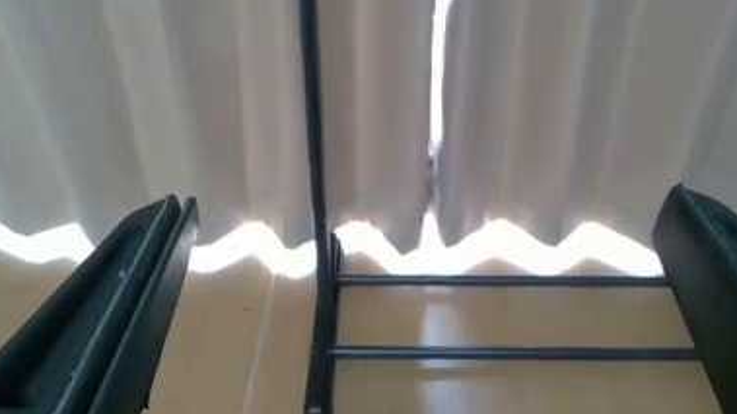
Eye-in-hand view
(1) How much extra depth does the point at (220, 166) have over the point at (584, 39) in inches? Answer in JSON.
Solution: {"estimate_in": 7.5}
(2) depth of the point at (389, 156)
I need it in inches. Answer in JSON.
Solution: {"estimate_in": 42.9}
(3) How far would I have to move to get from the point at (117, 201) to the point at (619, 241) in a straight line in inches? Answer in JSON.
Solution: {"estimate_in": 36.4}
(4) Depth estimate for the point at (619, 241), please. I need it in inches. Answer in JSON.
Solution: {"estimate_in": 46.0}
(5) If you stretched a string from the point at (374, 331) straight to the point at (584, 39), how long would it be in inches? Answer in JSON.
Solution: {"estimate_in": 21.9}
